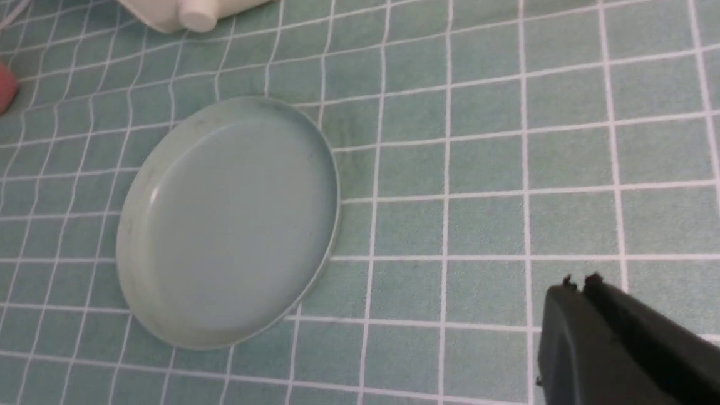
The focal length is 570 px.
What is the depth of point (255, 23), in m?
0.488
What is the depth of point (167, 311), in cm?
41.2
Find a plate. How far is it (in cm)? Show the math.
Pixel: (226, 224)
Opposite edges: (144, 325), (312, 122)
Span in the image = sqrt((312 - 144)^2 + (325 - 122)^2) = 264 px
Real span: about 18.7 cm
Depth = focal length * real span / span in the image = 570 * 18.7 / 264 = 40.4 cm
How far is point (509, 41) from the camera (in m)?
0.377
